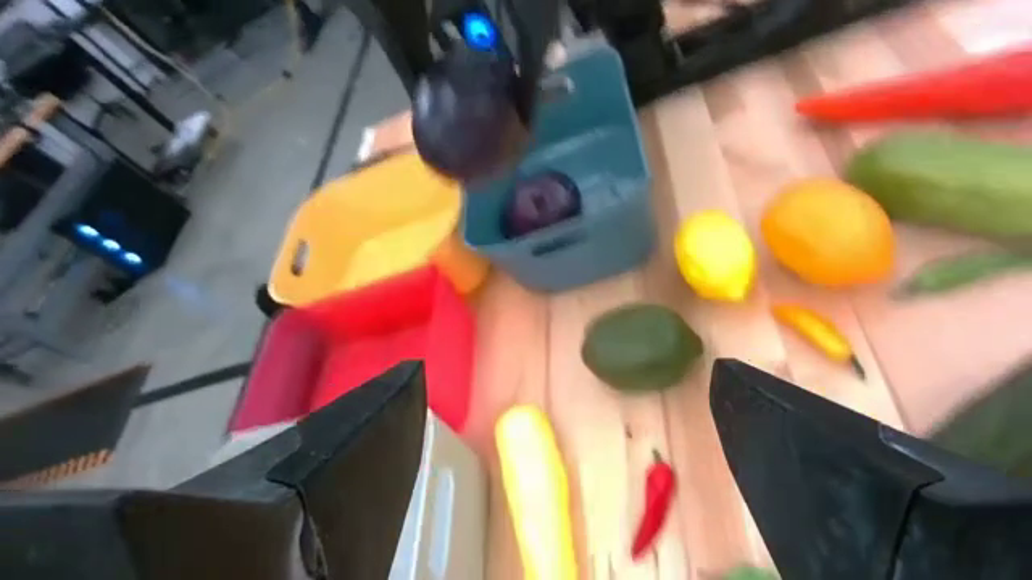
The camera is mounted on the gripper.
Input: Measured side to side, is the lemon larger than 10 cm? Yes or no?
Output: no
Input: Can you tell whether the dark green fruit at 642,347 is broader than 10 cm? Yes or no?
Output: no
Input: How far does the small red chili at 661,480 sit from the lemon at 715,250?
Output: Best guess: 14.6 cm.
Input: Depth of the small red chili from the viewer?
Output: Close to 29.7 cm.
